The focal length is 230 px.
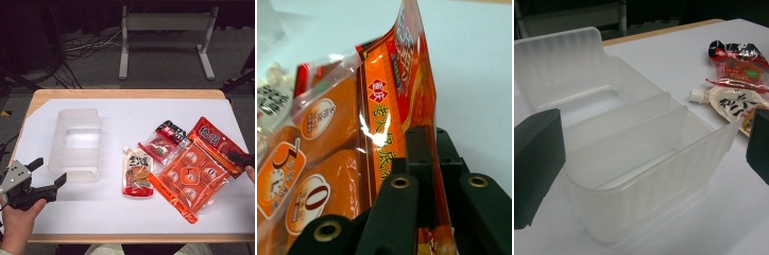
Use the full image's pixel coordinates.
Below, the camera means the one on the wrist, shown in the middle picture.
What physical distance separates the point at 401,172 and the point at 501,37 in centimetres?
27.8

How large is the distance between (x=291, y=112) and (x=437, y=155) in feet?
0.785

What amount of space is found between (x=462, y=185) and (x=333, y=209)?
0.137 metres

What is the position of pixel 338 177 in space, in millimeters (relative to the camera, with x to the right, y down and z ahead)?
(-37, 40, 192)

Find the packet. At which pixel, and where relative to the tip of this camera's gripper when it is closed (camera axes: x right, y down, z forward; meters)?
[340,160], offset (-0.055, 0.021, 0.088)

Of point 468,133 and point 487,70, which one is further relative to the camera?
point 487,70

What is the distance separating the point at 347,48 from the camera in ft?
1.163

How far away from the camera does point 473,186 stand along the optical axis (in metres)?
0.065

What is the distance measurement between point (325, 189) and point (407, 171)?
0.420ft

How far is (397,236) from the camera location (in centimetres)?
5.0

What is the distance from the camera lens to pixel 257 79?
1.185 feet

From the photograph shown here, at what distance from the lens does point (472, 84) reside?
0.821 ft

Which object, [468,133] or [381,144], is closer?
[381,144]

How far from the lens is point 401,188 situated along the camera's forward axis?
6.7 cm

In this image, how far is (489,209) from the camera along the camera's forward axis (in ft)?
0.181

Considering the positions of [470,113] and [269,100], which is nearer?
[470,113]

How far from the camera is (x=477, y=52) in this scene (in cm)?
27.8

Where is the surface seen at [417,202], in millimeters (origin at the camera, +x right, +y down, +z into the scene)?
(9, 20, 61)
